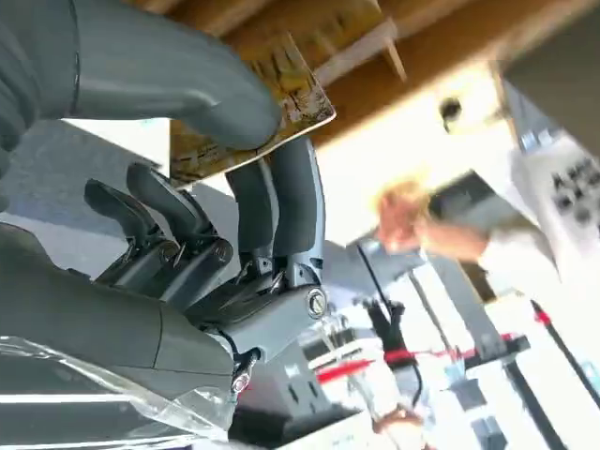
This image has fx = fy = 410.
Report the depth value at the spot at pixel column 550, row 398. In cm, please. 316.5 centimetres
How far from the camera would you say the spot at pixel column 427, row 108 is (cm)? 47.5 centimetres
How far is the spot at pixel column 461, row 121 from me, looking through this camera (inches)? 20.6 inches
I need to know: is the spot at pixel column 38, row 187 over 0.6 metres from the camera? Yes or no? yes
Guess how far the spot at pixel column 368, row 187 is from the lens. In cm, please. 58.8 centimetres
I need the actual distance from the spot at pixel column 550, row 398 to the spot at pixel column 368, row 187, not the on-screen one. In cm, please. 344.1 centimetres
